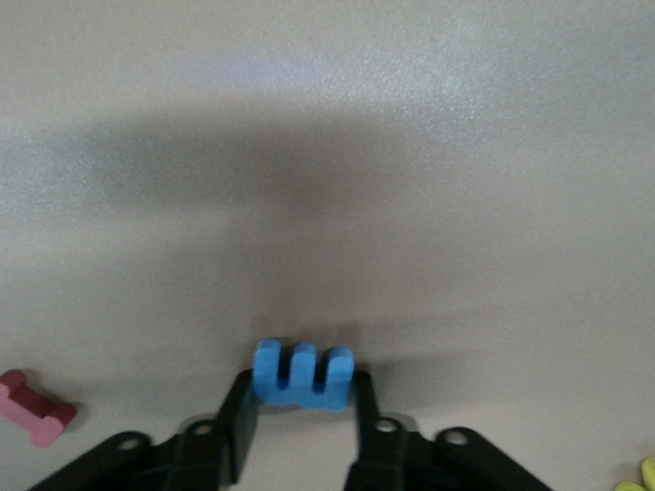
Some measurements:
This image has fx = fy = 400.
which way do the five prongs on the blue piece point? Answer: Only three prongs, pointing up
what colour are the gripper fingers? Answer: The gripper fingers are black.
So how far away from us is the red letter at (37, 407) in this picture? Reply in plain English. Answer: In camera coordinates, the red letter at (37, 407) has a depth of 152 mm.
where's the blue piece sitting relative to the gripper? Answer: Between its two fingertips
